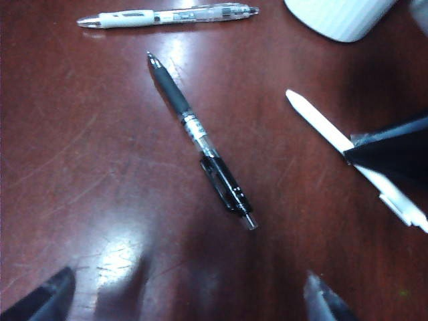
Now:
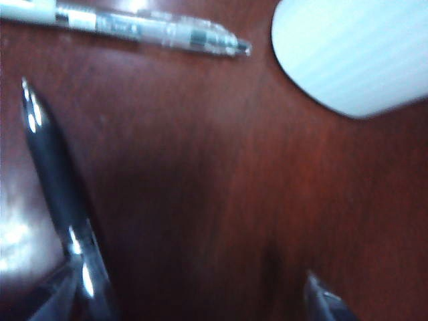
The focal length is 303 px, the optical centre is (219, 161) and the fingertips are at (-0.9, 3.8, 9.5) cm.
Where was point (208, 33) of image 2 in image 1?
[231, 8]
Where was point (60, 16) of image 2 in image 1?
[156, 17]
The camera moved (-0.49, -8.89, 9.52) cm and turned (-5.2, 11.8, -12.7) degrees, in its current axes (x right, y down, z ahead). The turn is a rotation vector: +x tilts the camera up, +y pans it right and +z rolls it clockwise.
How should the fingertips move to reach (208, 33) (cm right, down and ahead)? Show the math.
In image 1: (231, 8)
Lens distortion: small
With the camera's turn undone = (231, 8) rotated by (5.2, -11.8, 12.7) degrees = (206, -29)
Shift in y = -29 - 33 = -62 px
Pixels from centre = -29 - 161 = -190 px
Depth = (focal length * move down - pixels from centre * move ahead) / shift = (303 * (-8.89) - (-190) * 9.52) / (-62) = (-2693.67 - (-1808.8)) / (-62) = -884.87 / (-62) = 14.3 cm
Right of the camera = (x - centre x) * depth / focal length = (208 - 219) * 14.3 / 303 = -0.5 cm
Down from the camera = (y - centre y) * depth / focal length = (33 - 161) * 14.3 / 303 = -6.0 cm
From the fingertips = (right, down, depth) - fingertips = (-0.5, -6.0, 14.3) - (-0.9, 3.8, 9.5) = (0.4, -9.8, 4.8) cm
Would closing now pinch that exact spot? no
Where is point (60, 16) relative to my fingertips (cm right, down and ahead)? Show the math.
In image 1: (156, 17)
Lens distortion: small
With the camera's turn undone = (156, 17) rotated by (5.2, -11.8, 12.7) degrees = (124, -47)
Shift in x = 124 - 60 = 64 px
Pixels from centre = 124 - 219 = -95 px
Depth = (focal length * move right - pixels from centre * move ahead) / shift = (303 * (-0.49) - (-95) * 9.52) / 64 = (-148.47 - (-904.4)) / 64 = 755.93 / 64 = 11.8 cm
Right of the camera = (x - centre x) * depth / focal length = (60 - 219) * 11.8 / 303 = -6.2 cm
Down from the camera = (y - centre y) * depth / focal length = (16 - 161) * 11.8 / 303 = -5.6 cm
From the fingertips = (right, down, depth) - fingertips = (-6.2, -5.6, 11.8) - (-0.9, 3.8, 9.5) = (-5.3, -9.4, 2.3) cm
Would closing now pinch that exact spot? no
